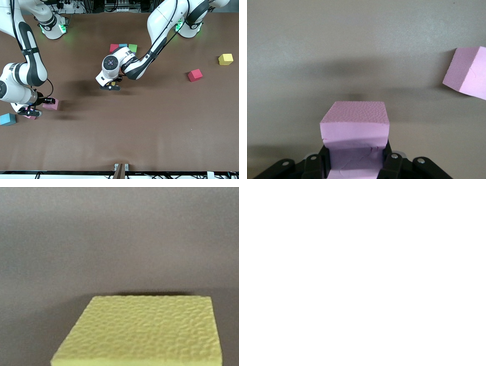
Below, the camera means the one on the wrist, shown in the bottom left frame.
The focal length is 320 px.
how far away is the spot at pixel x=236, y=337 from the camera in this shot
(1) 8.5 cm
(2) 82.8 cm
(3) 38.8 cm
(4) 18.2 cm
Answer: (4)
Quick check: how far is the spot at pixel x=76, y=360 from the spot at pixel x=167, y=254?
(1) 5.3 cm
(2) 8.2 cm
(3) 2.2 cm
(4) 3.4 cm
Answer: (2)
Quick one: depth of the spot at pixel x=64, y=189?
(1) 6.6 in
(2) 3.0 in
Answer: (1)
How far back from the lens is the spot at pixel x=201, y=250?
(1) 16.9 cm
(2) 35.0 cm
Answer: (1)
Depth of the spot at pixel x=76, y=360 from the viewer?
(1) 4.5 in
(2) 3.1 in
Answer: (1)
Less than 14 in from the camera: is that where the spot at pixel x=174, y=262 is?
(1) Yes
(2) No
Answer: (1)
